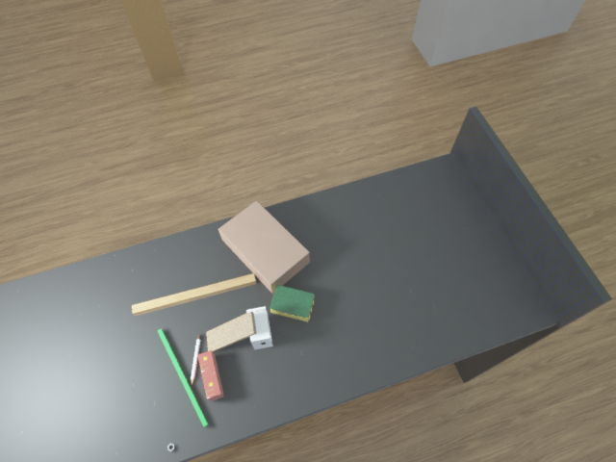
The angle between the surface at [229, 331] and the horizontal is 36 degrees.
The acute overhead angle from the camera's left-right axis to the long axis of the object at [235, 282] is 16 degrees.
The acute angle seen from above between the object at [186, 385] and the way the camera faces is 32 degrees.
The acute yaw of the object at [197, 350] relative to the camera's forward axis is 3 degrees.
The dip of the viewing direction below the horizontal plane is 62 degrees.
